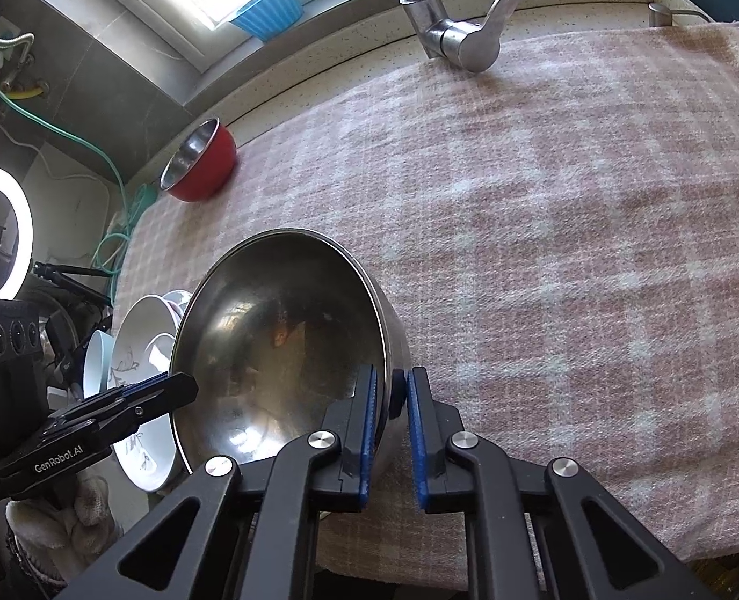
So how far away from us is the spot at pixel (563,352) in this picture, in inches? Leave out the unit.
6.0

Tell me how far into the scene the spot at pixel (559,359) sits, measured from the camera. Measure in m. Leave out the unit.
0.152

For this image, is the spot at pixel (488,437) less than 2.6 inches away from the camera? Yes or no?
No.

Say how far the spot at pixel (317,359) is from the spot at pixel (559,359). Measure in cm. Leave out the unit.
12.6

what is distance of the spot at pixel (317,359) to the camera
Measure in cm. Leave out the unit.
16.6

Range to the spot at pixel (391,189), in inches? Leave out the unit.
9.1

